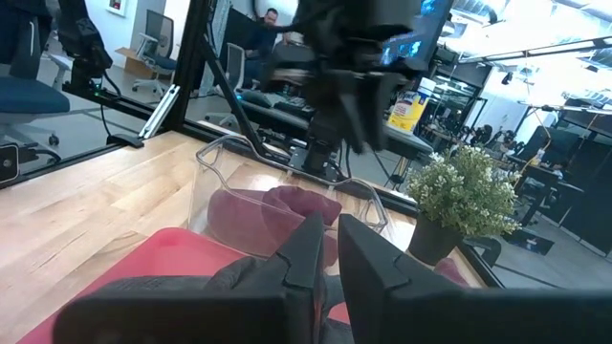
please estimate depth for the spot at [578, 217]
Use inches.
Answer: 162.2
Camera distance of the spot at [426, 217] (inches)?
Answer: 21.2
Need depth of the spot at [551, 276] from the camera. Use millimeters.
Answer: 3097
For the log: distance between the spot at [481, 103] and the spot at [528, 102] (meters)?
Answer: 0.626
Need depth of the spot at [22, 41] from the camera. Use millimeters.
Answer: 2465
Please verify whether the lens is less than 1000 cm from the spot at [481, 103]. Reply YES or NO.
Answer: YES.
